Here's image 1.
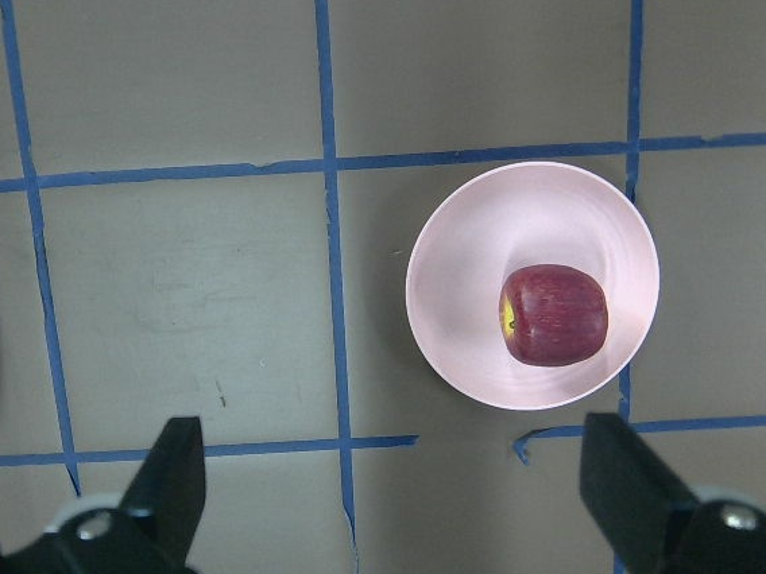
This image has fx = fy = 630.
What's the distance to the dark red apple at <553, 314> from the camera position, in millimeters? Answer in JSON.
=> {"result_mm": 441}
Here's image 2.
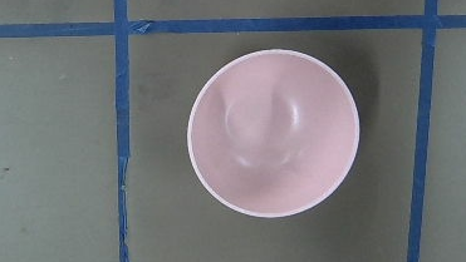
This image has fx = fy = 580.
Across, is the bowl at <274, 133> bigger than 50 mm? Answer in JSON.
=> {"result": true}
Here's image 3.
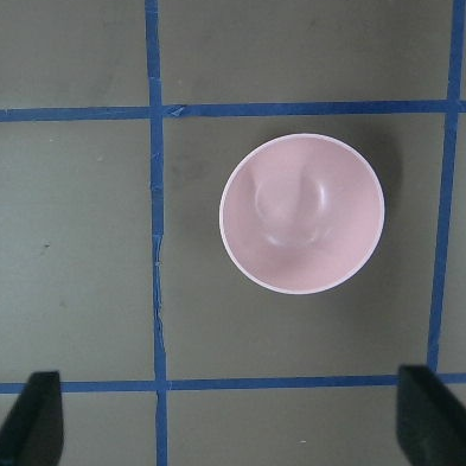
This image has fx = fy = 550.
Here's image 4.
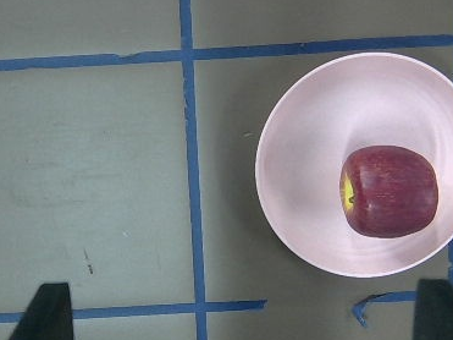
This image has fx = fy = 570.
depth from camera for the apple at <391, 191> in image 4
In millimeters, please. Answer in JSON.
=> {"result_mm": 442}
